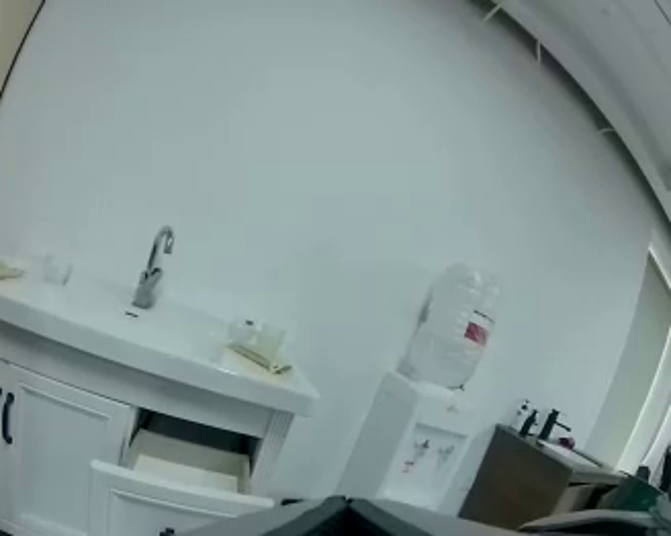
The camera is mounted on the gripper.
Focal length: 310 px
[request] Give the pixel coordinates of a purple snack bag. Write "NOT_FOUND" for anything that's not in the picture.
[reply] NOT_FOUND
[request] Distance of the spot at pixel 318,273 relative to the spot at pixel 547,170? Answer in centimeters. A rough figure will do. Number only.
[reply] 133
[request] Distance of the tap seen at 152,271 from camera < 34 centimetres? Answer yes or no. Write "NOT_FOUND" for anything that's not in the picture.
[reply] no
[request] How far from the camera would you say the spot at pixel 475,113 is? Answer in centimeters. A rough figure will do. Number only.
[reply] 134
